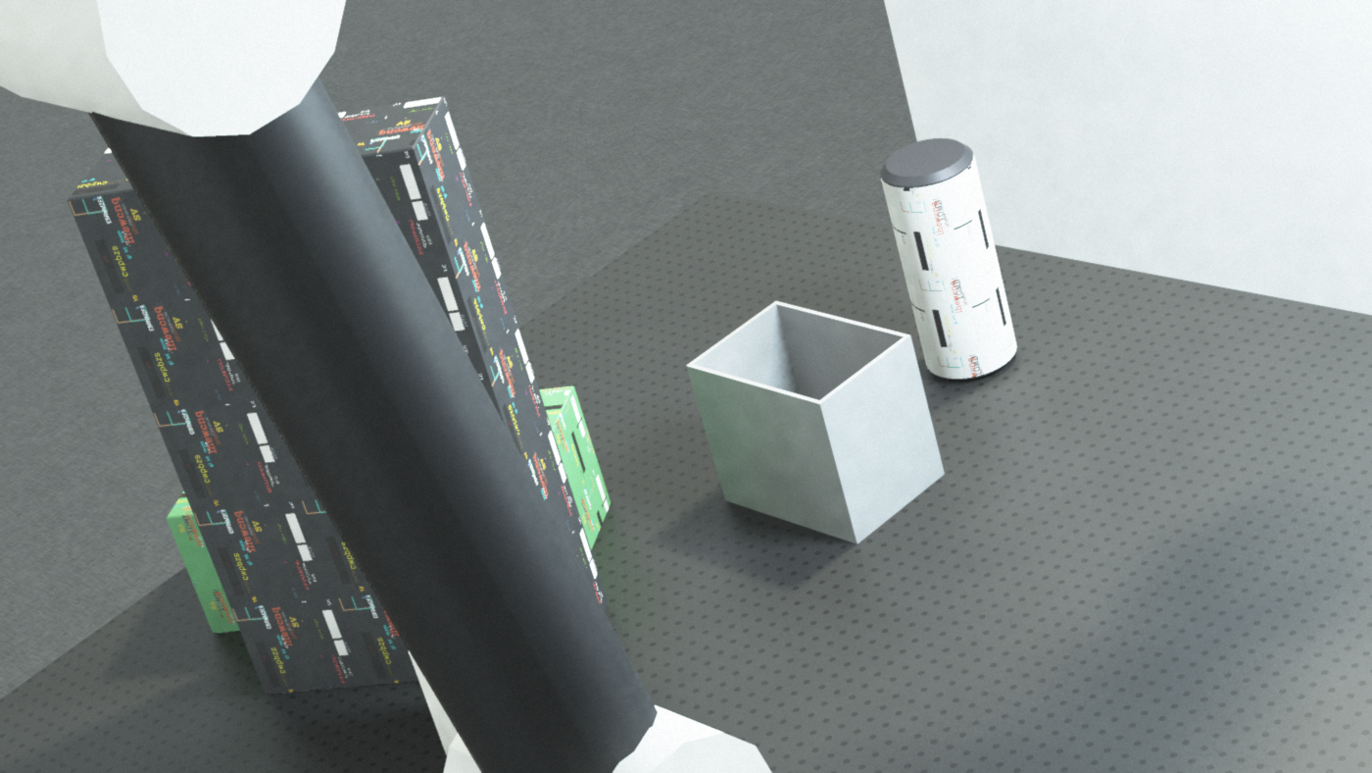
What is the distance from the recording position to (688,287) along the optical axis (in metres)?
1.81

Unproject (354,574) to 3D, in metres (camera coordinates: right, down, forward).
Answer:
(-0.172, 0.097, 1.467)

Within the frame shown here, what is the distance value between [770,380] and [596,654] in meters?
0.49

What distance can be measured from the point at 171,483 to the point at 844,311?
7.278ft

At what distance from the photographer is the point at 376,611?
1477mm

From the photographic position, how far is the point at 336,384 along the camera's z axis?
996 millimetres

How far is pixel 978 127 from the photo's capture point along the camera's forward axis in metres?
2.04

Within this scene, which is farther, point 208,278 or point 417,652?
point 417,652

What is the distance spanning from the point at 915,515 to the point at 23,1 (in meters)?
0.72

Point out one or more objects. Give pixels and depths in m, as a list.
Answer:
- can [949,259]: 1.577 m

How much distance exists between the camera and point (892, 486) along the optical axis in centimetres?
151.5

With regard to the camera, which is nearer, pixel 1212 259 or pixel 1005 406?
pixel 1005 406

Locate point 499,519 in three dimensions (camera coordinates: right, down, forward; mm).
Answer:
(-69, 49, 1050)

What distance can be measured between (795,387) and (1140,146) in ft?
1.50

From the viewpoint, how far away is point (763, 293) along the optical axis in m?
1.78

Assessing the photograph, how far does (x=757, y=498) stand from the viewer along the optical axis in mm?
1552

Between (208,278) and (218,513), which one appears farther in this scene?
(218,513)

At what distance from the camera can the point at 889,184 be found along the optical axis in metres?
1.57
